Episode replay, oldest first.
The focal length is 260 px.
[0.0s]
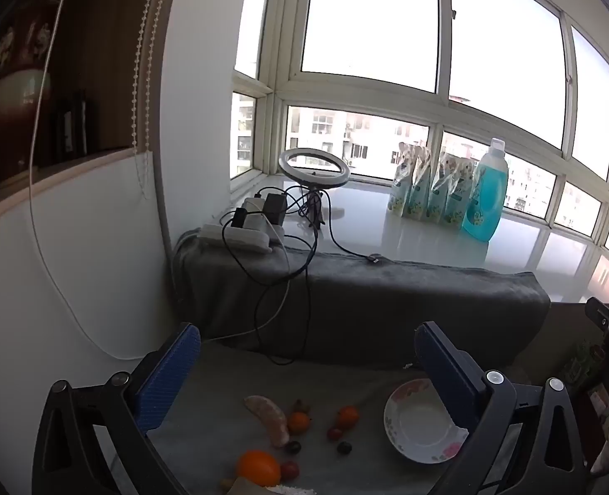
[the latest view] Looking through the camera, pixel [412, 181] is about 71 centimetres away.
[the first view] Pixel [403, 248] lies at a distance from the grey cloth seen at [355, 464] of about 46 centimetres.
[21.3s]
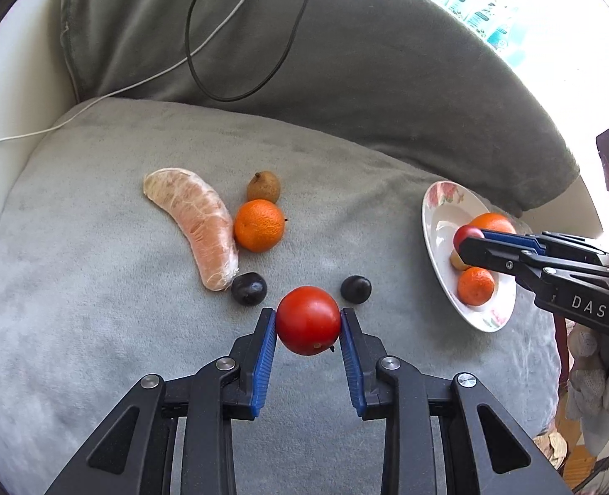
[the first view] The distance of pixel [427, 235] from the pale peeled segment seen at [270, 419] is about 60 centimetres.
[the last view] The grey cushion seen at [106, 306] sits 13 centimetres from the camera.
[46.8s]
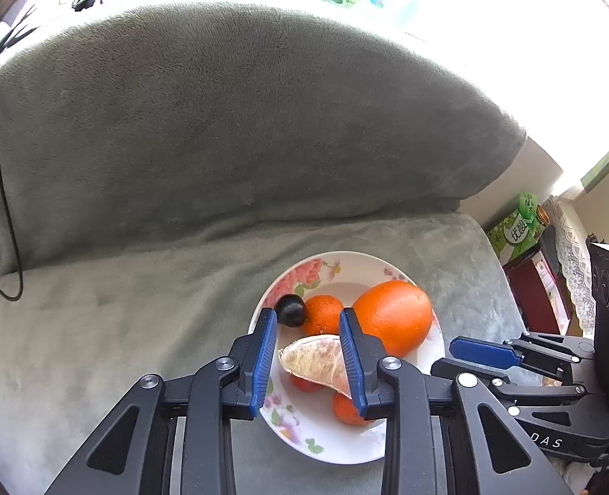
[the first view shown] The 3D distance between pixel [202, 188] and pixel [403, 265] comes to 46 centimetres.
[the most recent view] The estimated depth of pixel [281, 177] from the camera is 21 centimetres.
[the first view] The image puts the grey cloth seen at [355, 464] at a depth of 29 centimetres.
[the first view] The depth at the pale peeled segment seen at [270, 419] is 35 centimetres.
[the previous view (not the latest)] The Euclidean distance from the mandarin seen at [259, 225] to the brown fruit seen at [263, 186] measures 4 centimetres.
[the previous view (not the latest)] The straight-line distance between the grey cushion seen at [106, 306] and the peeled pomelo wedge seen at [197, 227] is 9 centimetres.
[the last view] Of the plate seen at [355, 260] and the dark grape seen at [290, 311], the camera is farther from the plate.
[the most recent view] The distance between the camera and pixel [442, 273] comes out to 29 centimetres.
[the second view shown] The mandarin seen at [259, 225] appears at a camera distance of 17 centimetres.
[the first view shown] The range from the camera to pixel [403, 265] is 47 centimetres.
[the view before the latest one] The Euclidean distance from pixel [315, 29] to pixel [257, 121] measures 11 centimetres.
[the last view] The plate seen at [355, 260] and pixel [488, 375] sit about 15 centimetres from each other.
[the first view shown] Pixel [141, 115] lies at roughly 29 centimetres from the camera.
